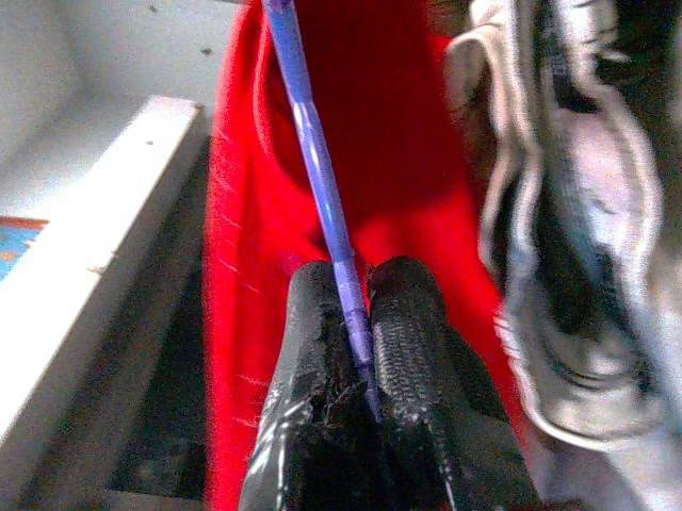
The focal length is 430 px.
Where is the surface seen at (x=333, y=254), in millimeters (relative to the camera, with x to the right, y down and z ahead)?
(-2, 1, 81)

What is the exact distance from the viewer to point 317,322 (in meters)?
0.071

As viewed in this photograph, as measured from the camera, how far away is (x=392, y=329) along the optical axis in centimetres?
6.9

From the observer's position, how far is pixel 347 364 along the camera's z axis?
0.220 ft

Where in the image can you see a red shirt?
[394,137]

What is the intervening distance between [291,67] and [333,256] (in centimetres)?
3.7

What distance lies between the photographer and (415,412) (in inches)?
2.29

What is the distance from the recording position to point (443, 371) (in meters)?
0.063

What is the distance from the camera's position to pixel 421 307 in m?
0.072

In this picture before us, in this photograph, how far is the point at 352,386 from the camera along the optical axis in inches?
2.55

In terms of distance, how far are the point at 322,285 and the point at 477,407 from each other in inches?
1.33

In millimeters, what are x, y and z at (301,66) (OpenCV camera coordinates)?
(-8, -35, 83)

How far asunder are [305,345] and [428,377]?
0.76 inches

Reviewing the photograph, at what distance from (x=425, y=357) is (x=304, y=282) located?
0.028 metres

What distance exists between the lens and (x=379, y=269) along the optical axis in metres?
0.085
